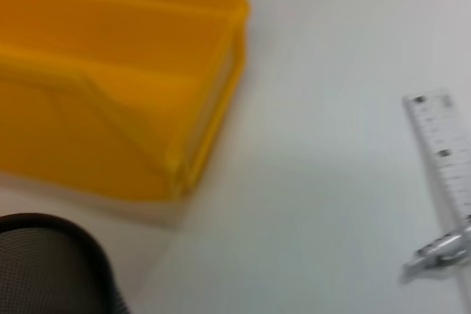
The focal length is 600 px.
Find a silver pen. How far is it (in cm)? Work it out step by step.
Location: (450, 249)
Edge pixels: (450, 232), (467, 257)
Apparent size = √((467 − 450)² + (257 − 232)²) = 30 px
Physical size ≈ 1.6 cm
Distance from the camera = focal length × physical size / apparent size = 600 × 1.6 / 30 = 32.0 cm
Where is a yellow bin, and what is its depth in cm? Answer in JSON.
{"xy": [90, 80], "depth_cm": 28.1}
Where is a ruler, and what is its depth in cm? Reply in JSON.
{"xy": [433, 112], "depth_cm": 38.4}
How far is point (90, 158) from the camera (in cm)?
33.9
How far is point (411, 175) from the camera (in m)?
0.364
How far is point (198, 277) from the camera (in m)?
0.343
